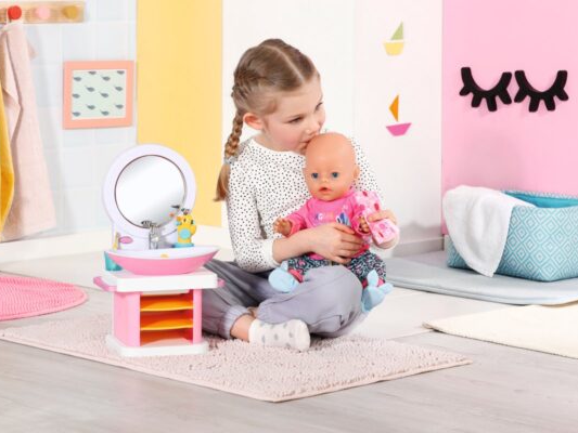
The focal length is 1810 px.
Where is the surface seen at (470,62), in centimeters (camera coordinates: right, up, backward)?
(56, 48, -559)

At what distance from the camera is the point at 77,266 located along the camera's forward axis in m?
5.33

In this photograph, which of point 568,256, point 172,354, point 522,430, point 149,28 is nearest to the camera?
point 522,430

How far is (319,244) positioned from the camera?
11.8 feet

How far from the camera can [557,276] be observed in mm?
4883

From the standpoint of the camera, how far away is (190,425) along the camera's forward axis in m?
2.85

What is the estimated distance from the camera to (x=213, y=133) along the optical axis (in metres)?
5.96

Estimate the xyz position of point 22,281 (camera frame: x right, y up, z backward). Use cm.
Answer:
(-71, -17, -482)

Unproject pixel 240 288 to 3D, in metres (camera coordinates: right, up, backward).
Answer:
(-0.11, -0.16, -3.92)

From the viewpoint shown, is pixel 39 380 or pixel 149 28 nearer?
pixel 39 380

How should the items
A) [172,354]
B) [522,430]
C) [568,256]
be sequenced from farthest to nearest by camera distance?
[568,256] → [172,354] → [522,430]

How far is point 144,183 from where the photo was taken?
402 centimetres

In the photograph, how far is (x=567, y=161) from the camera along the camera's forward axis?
17.3ft

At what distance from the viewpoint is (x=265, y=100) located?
371 cm

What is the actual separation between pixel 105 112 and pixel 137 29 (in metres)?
0.31

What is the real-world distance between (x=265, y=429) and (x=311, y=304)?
771 millimetres

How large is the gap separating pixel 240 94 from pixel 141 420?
3.51 ft

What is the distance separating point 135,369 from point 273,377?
307 millimetres

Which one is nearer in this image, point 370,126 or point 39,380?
point 39,380

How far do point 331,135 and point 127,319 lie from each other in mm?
554

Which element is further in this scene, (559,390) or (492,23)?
(492,23)

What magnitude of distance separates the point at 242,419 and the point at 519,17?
276 cm

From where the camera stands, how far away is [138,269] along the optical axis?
3.51 m
